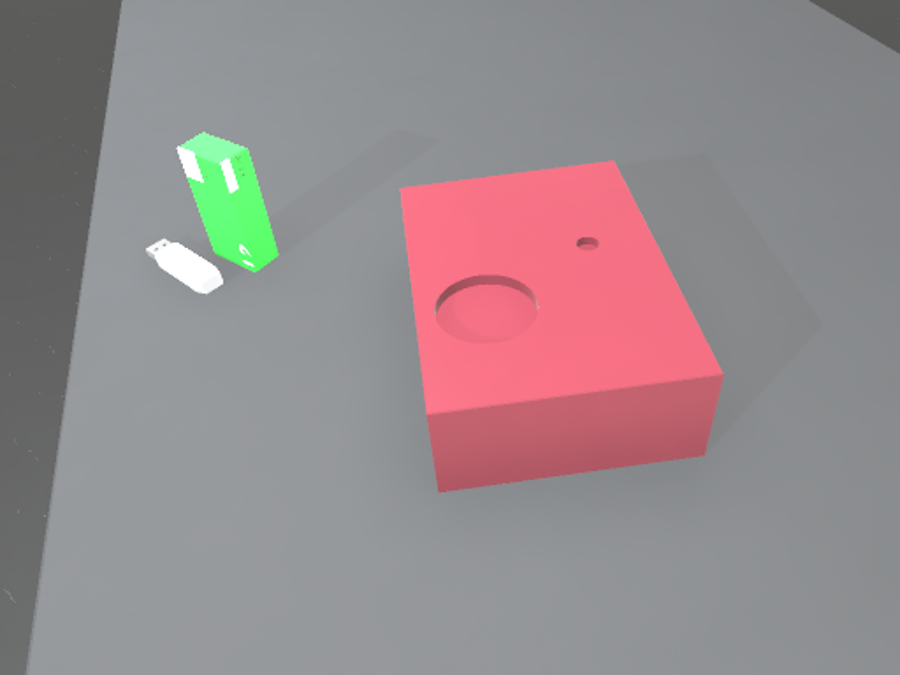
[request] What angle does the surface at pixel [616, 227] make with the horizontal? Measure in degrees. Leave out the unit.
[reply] 0
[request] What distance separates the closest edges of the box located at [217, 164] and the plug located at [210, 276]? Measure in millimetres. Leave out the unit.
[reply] 11
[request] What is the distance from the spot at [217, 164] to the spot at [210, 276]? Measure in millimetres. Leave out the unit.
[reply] 60
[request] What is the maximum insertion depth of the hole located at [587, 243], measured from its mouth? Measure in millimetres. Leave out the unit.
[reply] 4
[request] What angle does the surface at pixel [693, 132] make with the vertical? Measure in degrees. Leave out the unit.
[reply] 90
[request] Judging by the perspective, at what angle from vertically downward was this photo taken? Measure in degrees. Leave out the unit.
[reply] 46
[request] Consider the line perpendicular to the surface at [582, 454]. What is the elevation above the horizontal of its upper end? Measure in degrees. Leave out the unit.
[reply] 0
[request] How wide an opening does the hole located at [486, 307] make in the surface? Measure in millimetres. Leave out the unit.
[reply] 41
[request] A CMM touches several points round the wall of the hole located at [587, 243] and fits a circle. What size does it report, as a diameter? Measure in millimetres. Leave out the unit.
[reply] 10
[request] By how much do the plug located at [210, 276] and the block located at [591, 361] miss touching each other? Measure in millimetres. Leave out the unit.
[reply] 97
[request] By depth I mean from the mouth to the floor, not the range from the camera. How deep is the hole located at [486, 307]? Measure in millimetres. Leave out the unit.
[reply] 5
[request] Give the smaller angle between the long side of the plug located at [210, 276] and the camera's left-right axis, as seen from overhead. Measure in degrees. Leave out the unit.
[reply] 42
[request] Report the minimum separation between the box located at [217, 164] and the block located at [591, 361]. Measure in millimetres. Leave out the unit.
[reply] 73
